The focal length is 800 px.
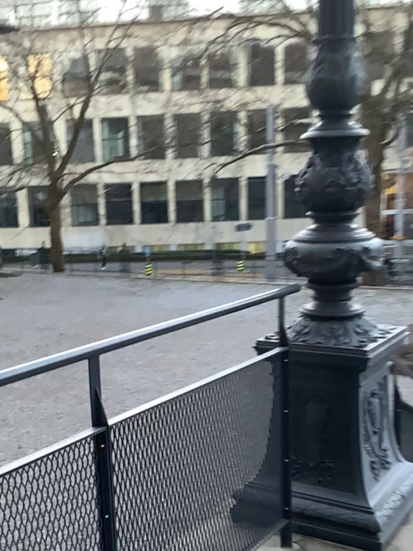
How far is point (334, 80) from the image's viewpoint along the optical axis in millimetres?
3065

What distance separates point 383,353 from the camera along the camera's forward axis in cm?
339

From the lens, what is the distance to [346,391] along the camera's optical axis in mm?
3109

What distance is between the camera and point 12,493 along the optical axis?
175 cm

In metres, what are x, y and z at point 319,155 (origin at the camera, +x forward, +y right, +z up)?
(3.06, 0.42, 0.44)

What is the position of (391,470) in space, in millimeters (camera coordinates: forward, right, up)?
(3353, 778, -821)

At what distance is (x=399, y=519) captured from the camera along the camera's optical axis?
10.3 feet

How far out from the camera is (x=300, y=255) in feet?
10.1

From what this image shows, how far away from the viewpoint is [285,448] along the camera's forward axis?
3004mm

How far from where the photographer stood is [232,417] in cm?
264

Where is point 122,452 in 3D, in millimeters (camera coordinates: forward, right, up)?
(2119, -226, -475)

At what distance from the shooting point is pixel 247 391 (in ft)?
8.96
